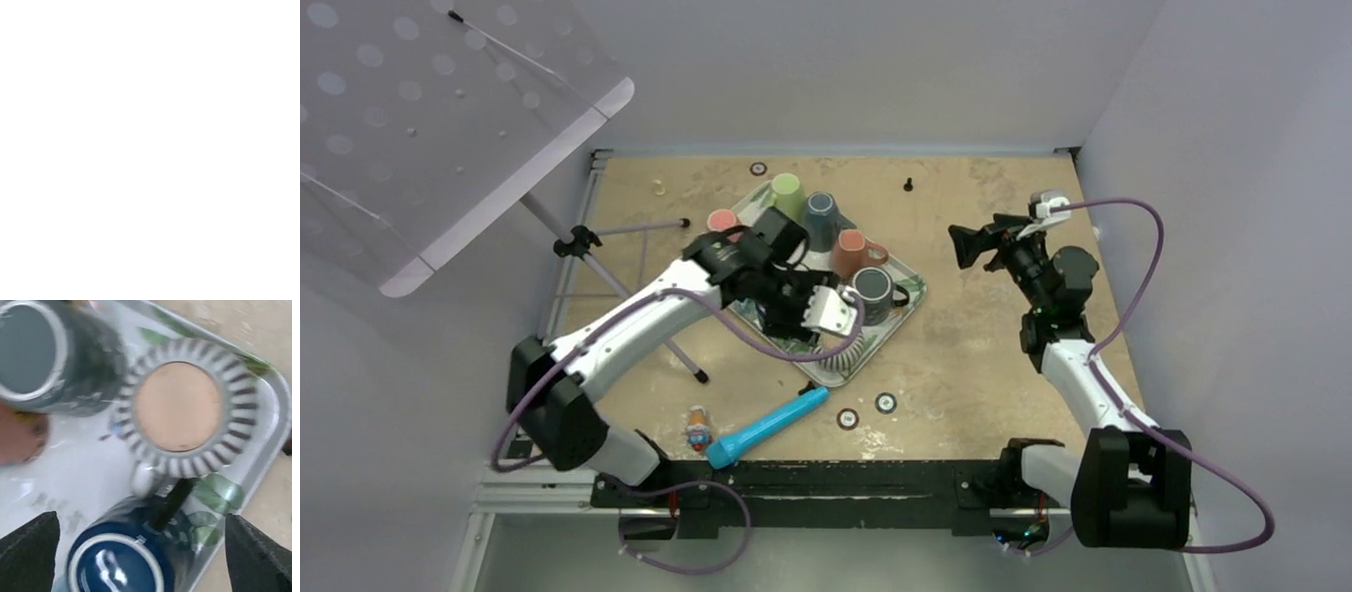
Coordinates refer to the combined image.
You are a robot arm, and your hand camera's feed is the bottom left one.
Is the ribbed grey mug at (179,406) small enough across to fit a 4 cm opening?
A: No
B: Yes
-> A: No
